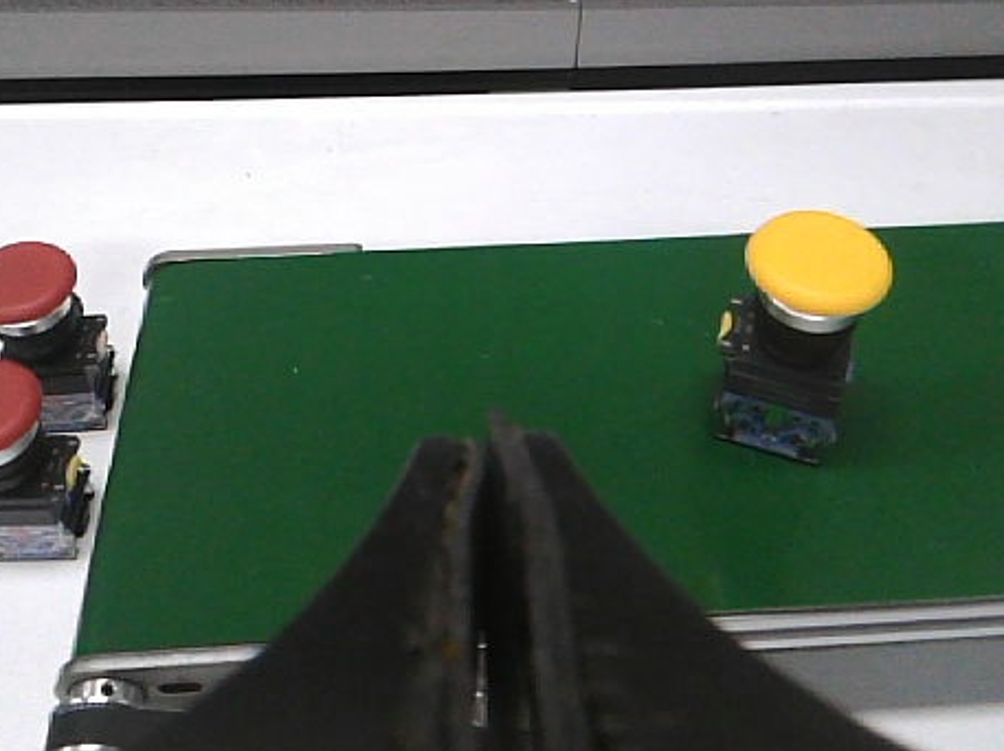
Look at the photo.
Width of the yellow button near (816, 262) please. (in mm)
about 39 mm
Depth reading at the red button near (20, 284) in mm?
about 377 mm
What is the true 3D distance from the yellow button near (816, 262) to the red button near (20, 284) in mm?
about 265 mm
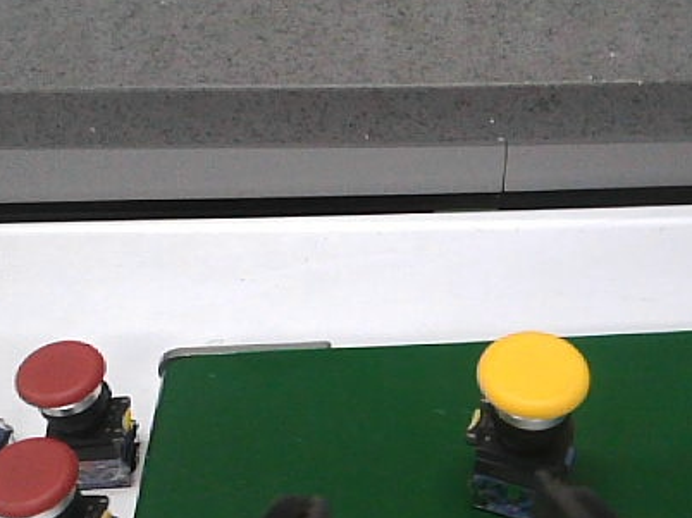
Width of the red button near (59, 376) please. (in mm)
about 37 mm
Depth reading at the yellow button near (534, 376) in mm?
about 296 mm
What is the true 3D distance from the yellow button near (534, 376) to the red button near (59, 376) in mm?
about 213 mm
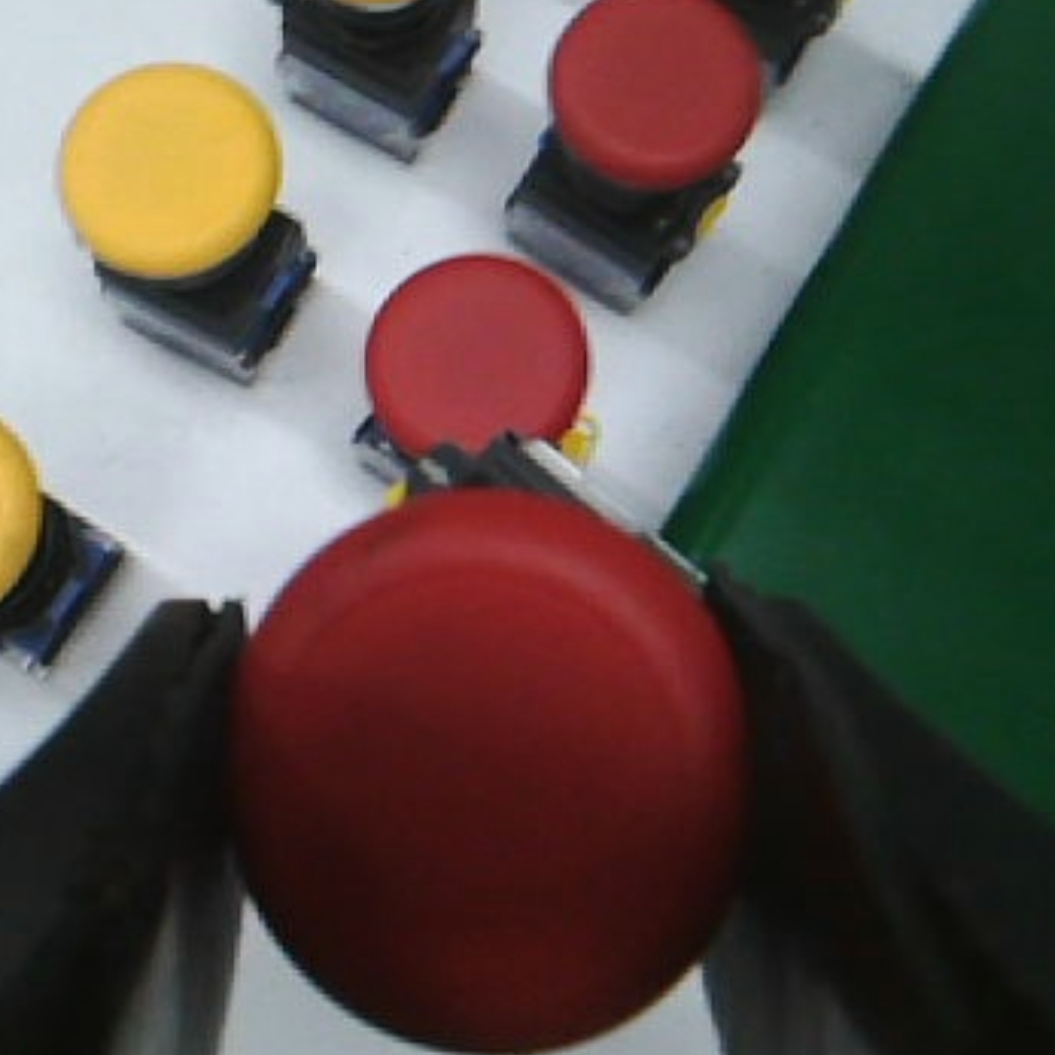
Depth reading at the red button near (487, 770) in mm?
about 105 mm
